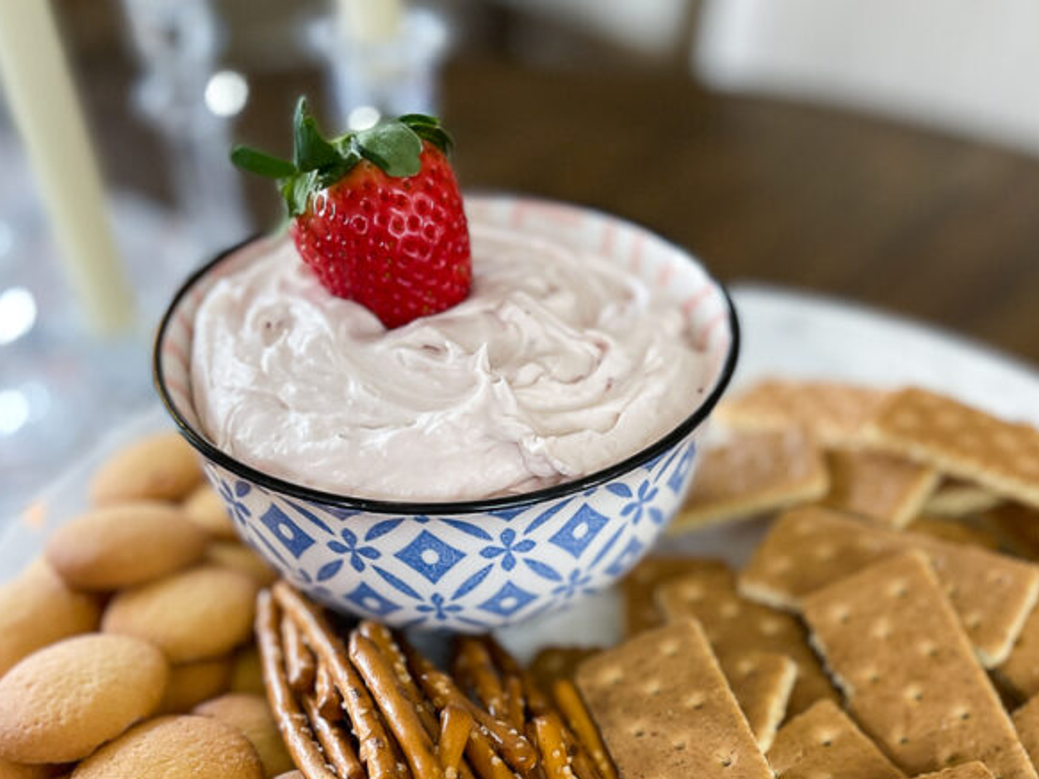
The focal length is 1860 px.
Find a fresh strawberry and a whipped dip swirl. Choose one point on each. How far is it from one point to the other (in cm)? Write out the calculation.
Fresh strawberry: pixel (376, 213), depth ≈ 35.1 cm
Whipped dip swirl: pixel (444, 373), depth ≈ 35.5 cm
Offset across the image ≈ 3.2 cm
Depth offset = 35.5 − 35.1 = 0.4 cm
Total distance = √(offset across the image² + depth offset²) = √(3.2² + 0.4²) = 3.2 cm
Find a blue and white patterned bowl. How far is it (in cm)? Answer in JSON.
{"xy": [474, 533], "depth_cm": 34.9}
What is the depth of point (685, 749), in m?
0.360
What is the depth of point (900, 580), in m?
0.399
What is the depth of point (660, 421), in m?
0.363
